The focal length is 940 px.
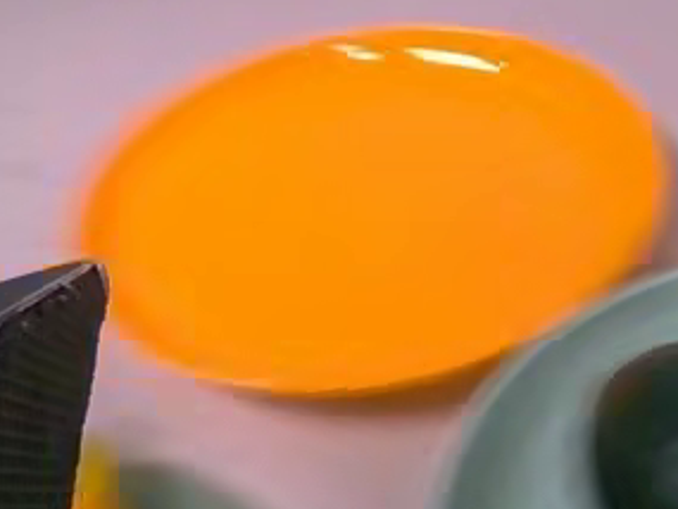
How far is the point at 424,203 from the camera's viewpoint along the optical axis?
32.1 cm

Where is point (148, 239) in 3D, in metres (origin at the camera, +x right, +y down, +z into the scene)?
(-0.066, -0.006, 0.326)

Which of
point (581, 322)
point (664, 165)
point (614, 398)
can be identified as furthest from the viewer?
point (664, 165)

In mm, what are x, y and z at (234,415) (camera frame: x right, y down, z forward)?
(-29, 44, 262)

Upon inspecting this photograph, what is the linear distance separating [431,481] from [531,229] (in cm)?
9.7

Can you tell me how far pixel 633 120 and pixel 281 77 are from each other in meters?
0.150

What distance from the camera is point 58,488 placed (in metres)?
0.087

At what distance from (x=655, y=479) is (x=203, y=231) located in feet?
0.634

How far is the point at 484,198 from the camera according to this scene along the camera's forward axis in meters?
0.316

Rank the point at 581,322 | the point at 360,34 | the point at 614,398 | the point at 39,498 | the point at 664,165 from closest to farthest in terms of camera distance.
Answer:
1. the point at 39,498
2. the point at 614,398
3. the point at 581,322
4. the point at 664,165
5. the point at 360,34

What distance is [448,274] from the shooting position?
28.7 centimetres

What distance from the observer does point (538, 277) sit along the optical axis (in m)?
0.275

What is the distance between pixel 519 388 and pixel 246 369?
3.09 inches

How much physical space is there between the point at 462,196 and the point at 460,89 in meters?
0.070

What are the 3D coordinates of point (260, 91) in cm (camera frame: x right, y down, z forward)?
(-3.3, -6.9, 39.3)

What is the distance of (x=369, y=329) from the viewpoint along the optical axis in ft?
0.902

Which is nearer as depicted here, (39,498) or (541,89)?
(39,498)

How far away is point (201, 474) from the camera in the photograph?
244mm

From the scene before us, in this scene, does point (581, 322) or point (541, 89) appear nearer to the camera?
point (581, 322)

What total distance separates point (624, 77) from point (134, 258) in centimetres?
19.7

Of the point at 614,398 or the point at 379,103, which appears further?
the point at 379,103

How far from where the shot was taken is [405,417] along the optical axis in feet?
0.823

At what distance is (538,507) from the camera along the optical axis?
0.215m
